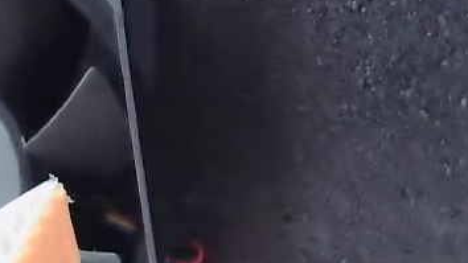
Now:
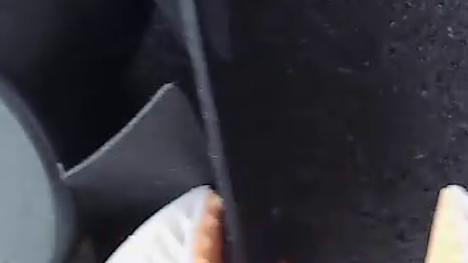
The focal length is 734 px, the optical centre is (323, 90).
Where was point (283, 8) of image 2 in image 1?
[200, 48]
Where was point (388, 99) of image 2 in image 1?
[277, 113]
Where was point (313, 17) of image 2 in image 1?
[221, 54]
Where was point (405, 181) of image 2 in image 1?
[292, 174]
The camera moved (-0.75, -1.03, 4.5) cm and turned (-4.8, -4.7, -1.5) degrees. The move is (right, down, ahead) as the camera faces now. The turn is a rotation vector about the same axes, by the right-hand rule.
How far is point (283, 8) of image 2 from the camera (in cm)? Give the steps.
In image 1: (200, 48)
Lens distortion: small
Corrected for the turn = (200, 48) rotated by (4.8, 4.7, 1.5) degrees = (262, -16)
Disparity in y = -16 − 8 = -24 px
Pixels from centre = -16 − 90 = -106 px
Depth = (focal length × move down − pixels from centre × move ahead) ÷ disparity = (734 × (-1.03) − (-106) × 4.5) ÷ (-24) = (-756.02 − (-477)) ÷ (-24) = -279.02 ÷ (-24) = 11.6 cm
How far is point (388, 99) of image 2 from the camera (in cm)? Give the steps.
In image 1: (277, 113)
Lens distortion: small
Corrected for the turn = (277, 113) rotated by (4.8, 4.7, 1.5) degrees = (338, 51)
Disparity in x = 338 − 388 = -50 px
Pixels from centre = 338 − 323 = 15 px
Depth = (focal length × move right − pixels from centre × move ahead) ÷ disparity = (734 × (-0.75) − 15 × 4.5) ÷ (-50) = (-550.5 − 67.5) ÷ (-50) = -618 ÷ (-50) = 12.4 cm
